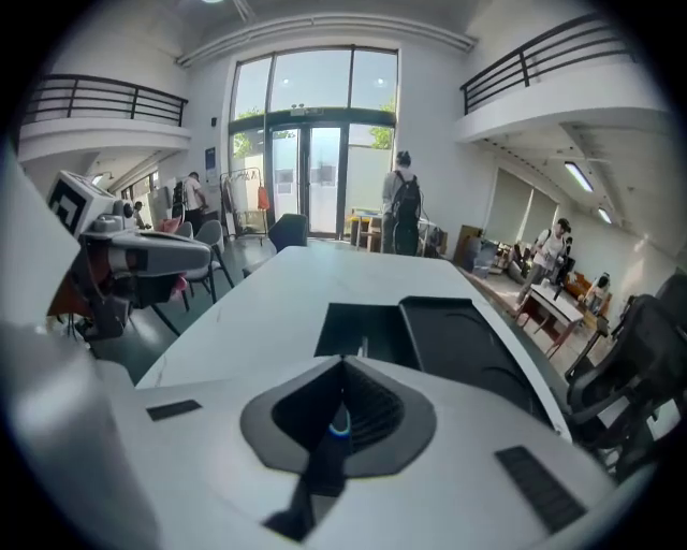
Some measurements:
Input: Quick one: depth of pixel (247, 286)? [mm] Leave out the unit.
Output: 416
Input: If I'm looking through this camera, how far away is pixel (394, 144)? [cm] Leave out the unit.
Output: 250
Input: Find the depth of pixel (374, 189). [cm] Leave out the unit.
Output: 310
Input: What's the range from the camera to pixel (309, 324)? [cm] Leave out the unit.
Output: 32
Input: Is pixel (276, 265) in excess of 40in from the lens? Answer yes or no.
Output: no
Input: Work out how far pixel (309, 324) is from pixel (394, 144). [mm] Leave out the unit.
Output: 3528
